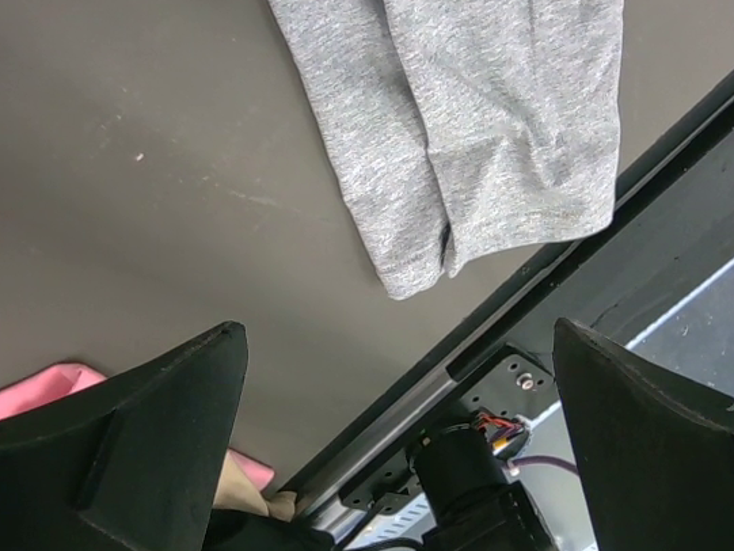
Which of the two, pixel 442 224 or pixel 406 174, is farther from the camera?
pixel 442 224

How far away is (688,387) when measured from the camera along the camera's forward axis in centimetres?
9.1

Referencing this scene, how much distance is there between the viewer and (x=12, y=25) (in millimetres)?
197

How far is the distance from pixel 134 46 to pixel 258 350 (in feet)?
0.600

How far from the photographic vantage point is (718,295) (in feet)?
1.395

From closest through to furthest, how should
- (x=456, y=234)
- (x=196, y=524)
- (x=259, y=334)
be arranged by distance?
(x=196, y=524) → (x=456, y=234) → (x=259, y=334)

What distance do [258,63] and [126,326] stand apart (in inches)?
6.23

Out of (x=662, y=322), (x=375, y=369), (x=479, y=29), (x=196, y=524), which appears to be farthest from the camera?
(x=662, y=322)

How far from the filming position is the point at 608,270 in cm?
37.3

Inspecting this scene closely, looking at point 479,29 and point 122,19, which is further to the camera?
point 479,29

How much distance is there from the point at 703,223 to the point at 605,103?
0.159m

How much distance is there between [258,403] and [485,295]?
16.9cm

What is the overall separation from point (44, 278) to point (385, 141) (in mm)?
178

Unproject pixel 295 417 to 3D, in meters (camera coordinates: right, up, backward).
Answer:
(-0.050, -0.100, -0.379)

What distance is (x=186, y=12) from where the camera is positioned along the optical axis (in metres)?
0.208

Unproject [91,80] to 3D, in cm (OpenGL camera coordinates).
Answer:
(-11.0, 7.8, -21.4)

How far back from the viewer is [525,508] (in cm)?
34.7

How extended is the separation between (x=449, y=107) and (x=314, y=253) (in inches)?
4.25

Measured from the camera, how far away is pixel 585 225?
0.311 metres

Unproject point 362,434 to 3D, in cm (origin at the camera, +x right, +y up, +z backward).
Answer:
(-0.3, -12.5, -41.8)

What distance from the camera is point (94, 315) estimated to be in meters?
0.282

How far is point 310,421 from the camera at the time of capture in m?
0.387

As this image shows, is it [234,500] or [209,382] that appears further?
[234,500]
